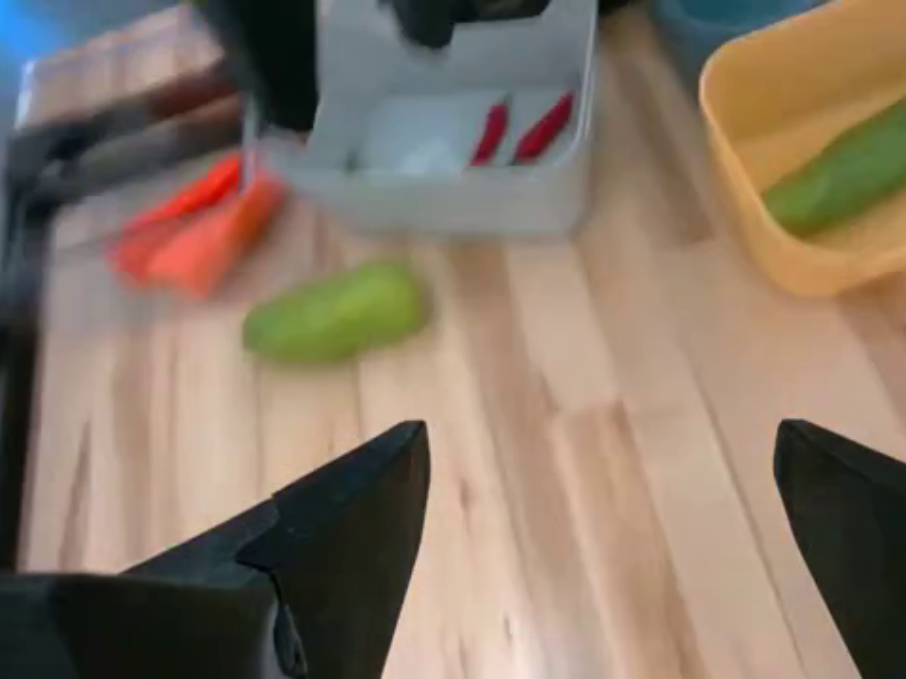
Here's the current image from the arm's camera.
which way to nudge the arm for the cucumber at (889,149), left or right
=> Right.
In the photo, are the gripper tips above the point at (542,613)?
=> Yes.
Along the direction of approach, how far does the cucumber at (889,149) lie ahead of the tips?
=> ~26.0 centimetres.
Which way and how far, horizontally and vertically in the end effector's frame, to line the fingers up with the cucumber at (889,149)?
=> Right: 18.1 centimetres; up: 4.3 centimetres.
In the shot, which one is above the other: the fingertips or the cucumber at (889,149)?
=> The cucumber at (889,149).
